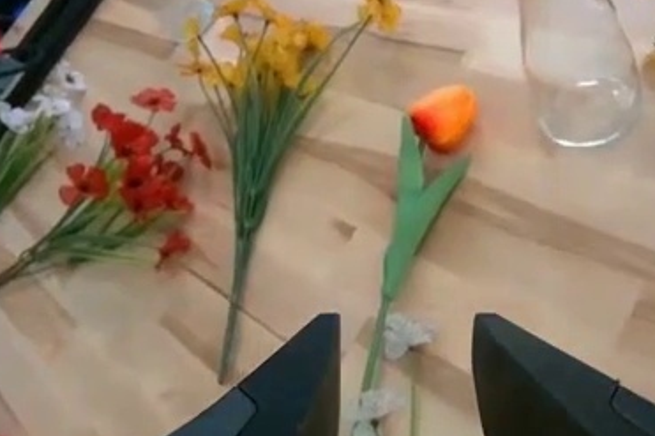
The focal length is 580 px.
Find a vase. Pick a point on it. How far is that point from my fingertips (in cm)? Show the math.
Where the fingertips would meet: at (422, 342), depth: about 10.9 cm
Vase: at (578, 59), depth: about 28.2 cm
Ahead = object depth - fingertip depth = 28.2 - 10.9 = 17.3 cm
Right of the fingertips: about 9.4 cm
Down from the fingertips: about -11.0 cm
Distance = sqrt(ahead^2 + right^2 + down^2) = sqrt(17.3^2 + 9.4^2 + (-11.0)^2) = 22.6 cm
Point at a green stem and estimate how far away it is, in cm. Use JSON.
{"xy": [371, 373], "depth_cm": 32.7}
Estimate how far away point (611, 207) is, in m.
0.302
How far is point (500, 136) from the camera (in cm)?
35.2
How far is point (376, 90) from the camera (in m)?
0.417
